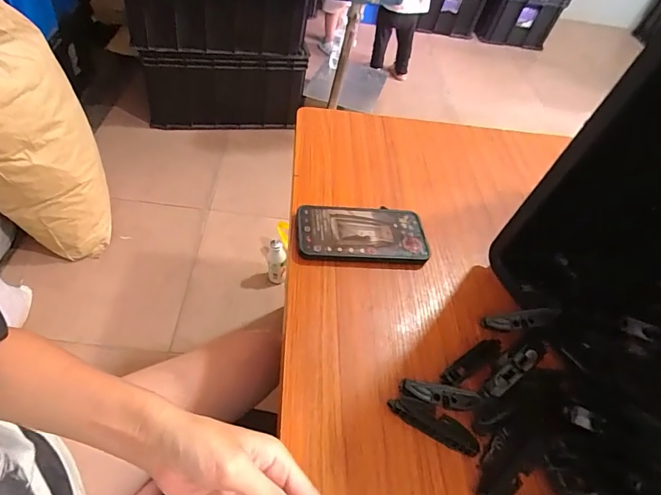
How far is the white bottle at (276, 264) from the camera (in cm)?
114.1
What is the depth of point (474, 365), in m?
0.392
